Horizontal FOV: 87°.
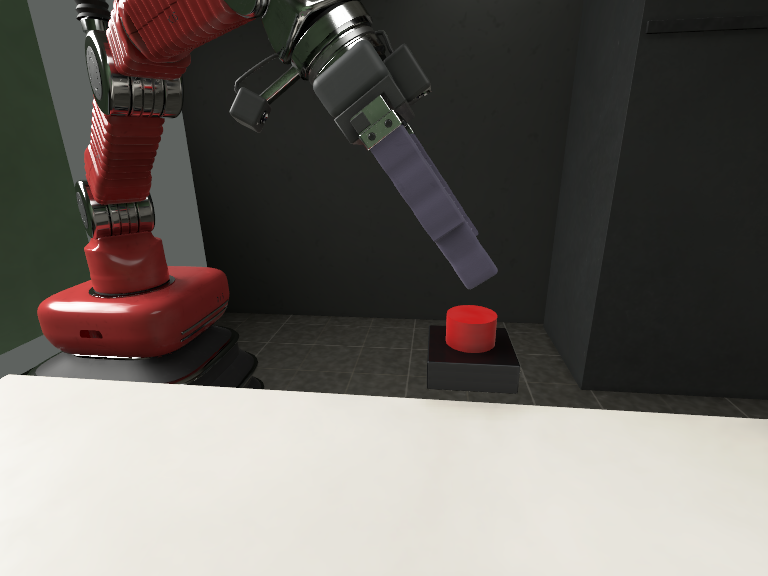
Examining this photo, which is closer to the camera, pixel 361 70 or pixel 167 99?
pixel 361 70

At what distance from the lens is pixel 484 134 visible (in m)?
2.402

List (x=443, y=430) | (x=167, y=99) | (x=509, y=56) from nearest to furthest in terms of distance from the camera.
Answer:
(x=443, y=430) → (x=167, y=99) → (x=509, y=56)

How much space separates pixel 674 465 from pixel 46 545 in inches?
17.20

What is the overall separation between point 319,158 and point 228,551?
2.537 m

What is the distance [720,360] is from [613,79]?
1.349 metres

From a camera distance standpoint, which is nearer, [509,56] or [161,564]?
[161,564]

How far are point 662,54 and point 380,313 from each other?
6.611ft

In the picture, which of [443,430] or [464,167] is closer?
[443,430]

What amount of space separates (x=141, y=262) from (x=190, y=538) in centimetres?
78.5

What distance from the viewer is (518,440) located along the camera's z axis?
13.29 inches

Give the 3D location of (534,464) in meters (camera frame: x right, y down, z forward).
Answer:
(0.116, 0.136, 0.312)

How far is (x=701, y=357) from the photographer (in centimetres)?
186.0

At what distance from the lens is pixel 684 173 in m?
1.625

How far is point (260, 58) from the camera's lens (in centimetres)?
241.9

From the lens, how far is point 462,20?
223.0 centimetres

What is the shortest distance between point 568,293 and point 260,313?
2.071m

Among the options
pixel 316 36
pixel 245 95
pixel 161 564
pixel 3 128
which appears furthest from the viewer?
pixel 3 128

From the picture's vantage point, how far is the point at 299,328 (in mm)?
2723

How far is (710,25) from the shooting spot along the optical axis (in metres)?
1.451

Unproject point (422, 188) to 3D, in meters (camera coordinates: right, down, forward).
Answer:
(0.025, -0.065, 0.264)

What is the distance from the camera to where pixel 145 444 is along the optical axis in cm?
33.9

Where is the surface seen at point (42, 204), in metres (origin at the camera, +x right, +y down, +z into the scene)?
(-2.240, -0.548, 2.655)
